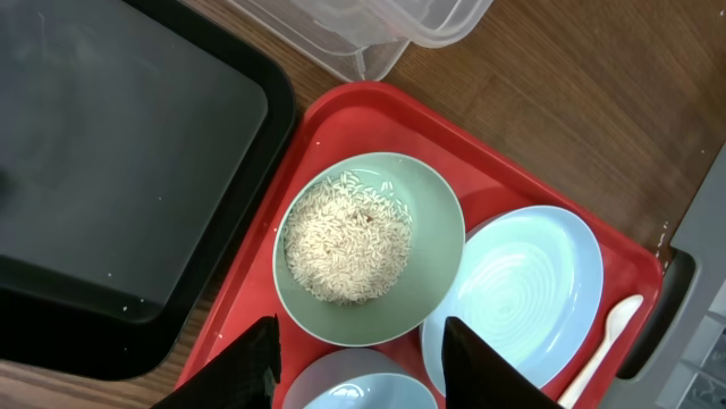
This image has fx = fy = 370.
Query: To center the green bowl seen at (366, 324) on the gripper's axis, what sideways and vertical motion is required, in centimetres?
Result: right: 0.3 / down: 10.5
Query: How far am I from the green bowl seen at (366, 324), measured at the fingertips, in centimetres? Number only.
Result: 15.5
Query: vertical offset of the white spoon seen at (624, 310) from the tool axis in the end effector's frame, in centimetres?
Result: down: 18.4
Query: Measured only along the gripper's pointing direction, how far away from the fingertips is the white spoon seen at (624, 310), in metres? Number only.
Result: 0.213
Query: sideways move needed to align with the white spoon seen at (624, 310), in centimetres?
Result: right: 26.3
